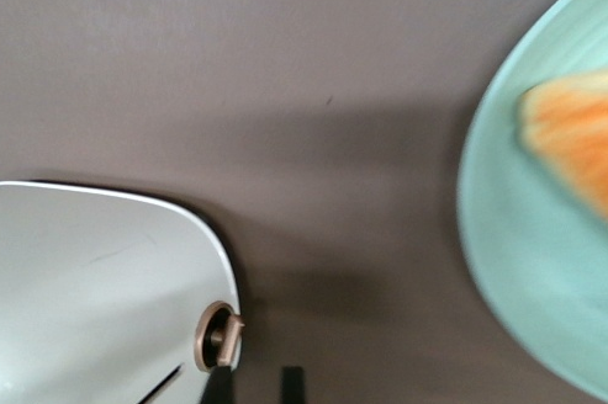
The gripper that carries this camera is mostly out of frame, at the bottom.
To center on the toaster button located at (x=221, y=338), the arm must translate left.
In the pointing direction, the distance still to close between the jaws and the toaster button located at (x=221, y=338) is 0.108 m.
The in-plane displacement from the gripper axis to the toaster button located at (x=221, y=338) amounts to 0.029 m to the left and 0.024 m down.
